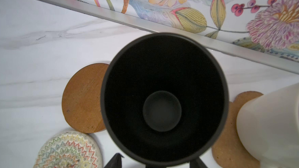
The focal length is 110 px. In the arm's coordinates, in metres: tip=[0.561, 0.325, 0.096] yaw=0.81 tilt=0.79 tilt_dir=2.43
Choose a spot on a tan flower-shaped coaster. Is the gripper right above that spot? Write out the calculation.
Tan flower-shaped coaster: at (228, 139)
Where the gripper would land: (155, 161)
Gap right in the picture ≈ 0.100 m
Gap up in the picture ≈ 0.017 m
Picture right, in the arm's axes = (cos(yaw), sin(yaw)) = (cos(0.81), sin(0.81)) = (0.689, 0.724)
Picture up, in the arm's axes = (-sin(yaw), cos(yaw)) = (-0.724, 0.689)
Move = gap right · picture right + gap up · picture up = 0.100 · (0.689, 0.724) + 0.017 · (-0.724, 0.689) = (0.057, 0.084) m
Goal = tip + move = (0.561, 0.325) + (0.057, 0.084) = (0.618, 0.409) m
Distance to move = √(0.057² + 0.084²) = 0.102 m
Lined up (within 0.02 m)? 0.102 ≥ 0.02, so no
